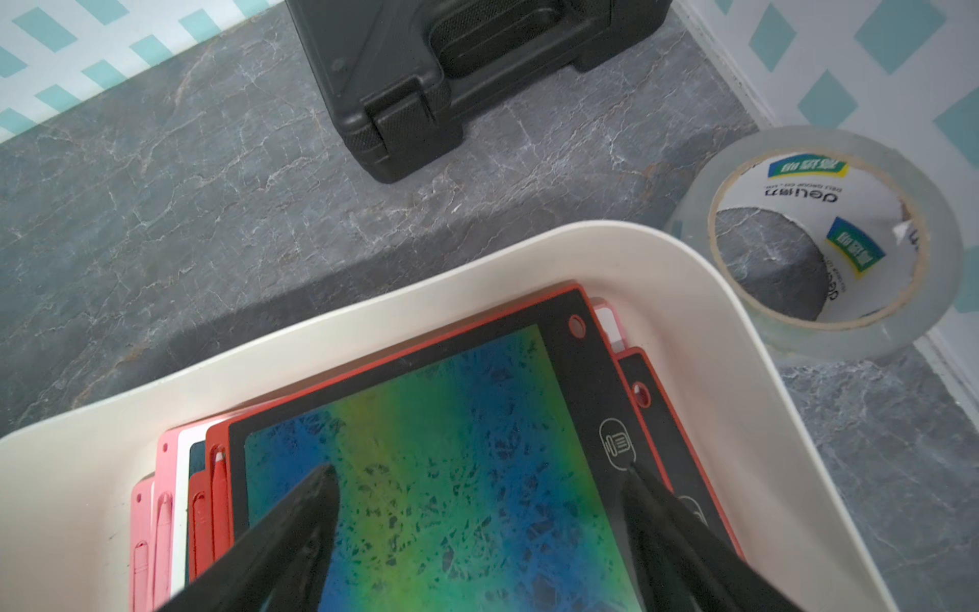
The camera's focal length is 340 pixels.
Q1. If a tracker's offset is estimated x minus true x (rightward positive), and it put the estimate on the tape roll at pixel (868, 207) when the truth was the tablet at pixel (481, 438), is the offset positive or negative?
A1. Positive

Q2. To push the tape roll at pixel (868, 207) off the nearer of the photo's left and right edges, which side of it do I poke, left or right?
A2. Left

